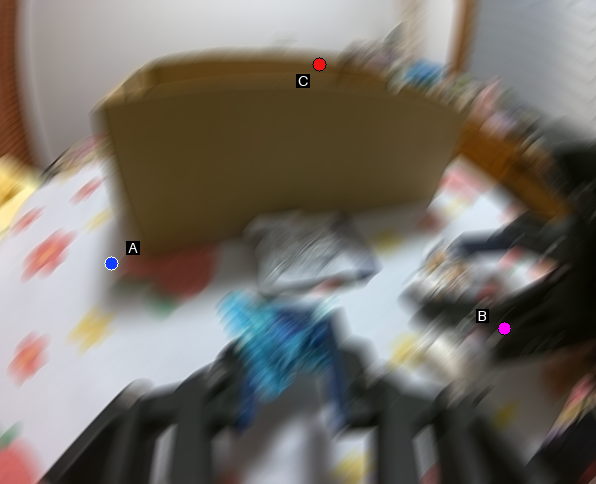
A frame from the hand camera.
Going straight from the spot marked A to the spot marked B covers 26.1 cm.
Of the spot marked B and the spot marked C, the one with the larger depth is the spot marked C.
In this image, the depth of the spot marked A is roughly 17.4 cm.
